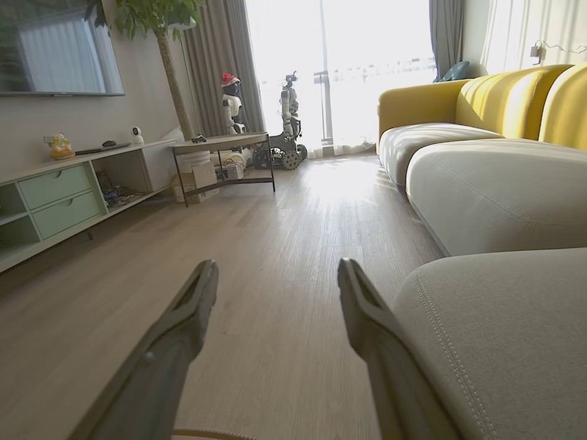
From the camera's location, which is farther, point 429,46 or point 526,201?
point 429,46

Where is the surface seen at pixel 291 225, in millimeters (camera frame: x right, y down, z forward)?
(-11, 31, 1708)

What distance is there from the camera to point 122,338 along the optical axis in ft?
3.079

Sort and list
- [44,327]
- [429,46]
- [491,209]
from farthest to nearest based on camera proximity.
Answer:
[429,46] > [44,327] > [491,209]

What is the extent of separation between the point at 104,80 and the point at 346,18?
267.6 centimetres

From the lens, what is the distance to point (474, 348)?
340 mm

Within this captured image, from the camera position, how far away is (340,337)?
0.856 m

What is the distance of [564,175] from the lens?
0.794 metres

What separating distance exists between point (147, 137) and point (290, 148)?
57.93 inches

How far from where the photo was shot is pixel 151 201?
2.641 m

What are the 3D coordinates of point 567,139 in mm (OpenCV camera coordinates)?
(1111, -327, 1272)

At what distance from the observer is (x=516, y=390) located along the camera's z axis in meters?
0.278

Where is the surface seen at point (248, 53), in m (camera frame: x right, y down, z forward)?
(-0.529, -1.954, 3.526)

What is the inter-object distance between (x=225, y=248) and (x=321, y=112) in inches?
110.72

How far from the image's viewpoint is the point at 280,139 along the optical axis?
3380 millimetres

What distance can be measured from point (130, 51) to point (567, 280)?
10.543 ft

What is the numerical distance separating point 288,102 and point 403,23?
1561mm

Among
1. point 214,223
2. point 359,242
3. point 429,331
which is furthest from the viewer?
point 214,223

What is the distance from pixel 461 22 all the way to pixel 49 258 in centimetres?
423.5

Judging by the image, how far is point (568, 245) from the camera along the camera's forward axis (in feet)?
1.967

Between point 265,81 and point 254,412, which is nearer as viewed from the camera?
point 254,412

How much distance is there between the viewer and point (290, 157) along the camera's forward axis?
3.324 m

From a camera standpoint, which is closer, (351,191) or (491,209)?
(491,209)
